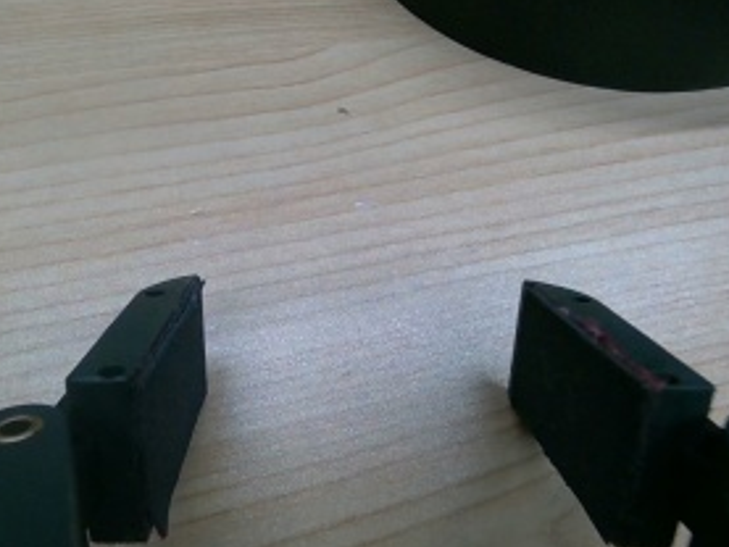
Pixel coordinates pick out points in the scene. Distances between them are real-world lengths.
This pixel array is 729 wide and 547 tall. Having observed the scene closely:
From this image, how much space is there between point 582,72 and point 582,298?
90mm

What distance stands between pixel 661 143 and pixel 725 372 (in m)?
0.061

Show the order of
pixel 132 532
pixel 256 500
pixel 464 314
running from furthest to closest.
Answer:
pixel 464 314 > pixel 256 500 > pixel 132 532

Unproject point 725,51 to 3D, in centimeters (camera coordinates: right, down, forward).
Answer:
(8.7, -5.4, 15.0)

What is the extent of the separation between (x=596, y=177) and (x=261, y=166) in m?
0.079

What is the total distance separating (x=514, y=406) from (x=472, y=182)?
54 millimetres

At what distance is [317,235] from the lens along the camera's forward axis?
0.125 m

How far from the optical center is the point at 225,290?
0.379ft

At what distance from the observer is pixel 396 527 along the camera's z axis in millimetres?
96

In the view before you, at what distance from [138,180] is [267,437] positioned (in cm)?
6.8

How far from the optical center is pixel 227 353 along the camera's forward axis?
10.9 centimetres

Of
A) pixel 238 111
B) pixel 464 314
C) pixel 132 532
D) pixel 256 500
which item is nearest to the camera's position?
pixel 132 532

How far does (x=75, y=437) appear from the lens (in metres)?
0.062

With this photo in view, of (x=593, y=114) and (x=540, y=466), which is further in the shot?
(x=593, y=114)

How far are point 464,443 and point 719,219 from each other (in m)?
0.083

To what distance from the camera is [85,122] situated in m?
0.136

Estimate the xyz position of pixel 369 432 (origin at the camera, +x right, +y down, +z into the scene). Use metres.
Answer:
(0.001, 0.029, 0.103)

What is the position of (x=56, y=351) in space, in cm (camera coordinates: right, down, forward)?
(-6.0, 1.5, 10.5)

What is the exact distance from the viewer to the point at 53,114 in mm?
137

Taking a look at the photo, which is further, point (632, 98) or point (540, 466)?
point (632, 98)

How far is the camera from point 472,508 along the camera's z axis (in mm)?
99

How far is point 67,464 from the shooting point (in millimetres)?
54
